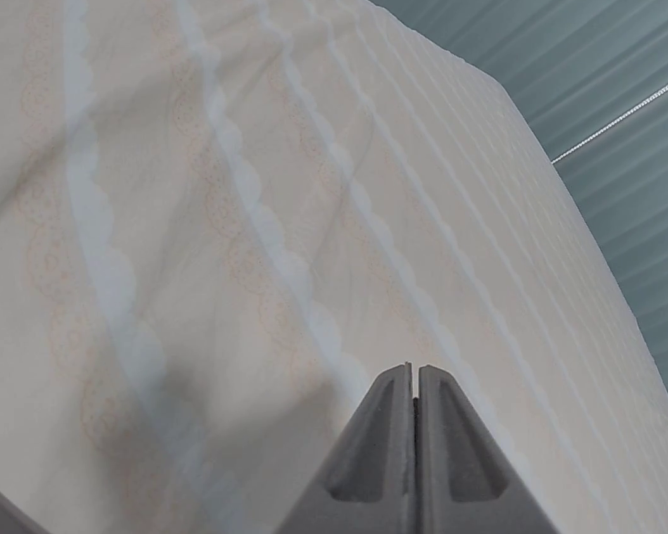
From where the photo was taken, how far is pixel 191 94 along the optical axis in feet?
0.541

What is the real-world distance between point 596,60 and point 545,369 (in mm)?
1298

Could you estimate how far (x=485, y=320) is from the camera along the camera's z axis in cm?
25.2

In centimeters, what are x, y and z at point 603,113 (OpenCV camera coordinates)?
(101.2, -56.3, 88.0)

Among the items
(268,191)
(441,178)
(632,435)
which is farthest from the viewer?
(632,435)

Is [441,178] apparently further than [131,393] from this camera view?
Yes

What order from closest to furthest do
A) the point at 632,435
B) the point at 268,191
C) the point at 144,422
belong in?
the point at 144,422 → the point at 268,191 → the point at 632,435

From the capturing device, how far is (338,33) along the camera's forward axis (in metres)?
0.298

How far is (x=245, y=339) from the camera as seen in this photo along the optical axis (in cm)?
14.1

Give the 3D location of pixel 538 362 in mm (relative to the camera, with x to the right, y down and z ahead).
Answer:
(192, 101, 280)

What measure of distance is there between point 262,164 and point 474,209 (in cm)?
23.8

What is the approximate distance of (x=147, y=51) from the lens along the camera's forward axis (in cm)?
15.4

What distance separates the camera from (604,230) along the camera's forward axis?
1.017m

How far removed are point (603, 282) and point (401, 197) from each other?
0.742m

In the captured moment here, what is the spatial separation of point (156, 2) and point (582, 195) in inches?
55.60

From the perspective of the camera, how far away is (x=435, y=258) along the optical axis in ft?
0.803

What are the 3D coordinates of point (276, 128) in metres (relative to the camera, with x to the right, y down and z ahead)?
(-0.039, -0.084, 0.195)

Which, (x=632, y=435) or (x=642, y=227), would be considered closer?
(x=632, y=435)

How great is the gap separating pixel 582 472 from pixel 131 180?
1.399 feet

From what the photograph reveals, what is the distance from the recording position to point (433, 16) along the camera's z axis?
48.76 inches

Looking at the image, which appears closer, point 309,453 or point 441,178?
point 309,453

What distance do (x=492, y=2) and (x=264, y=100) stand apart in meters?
1.504

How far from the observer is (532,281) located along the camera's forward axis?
1.141 ft
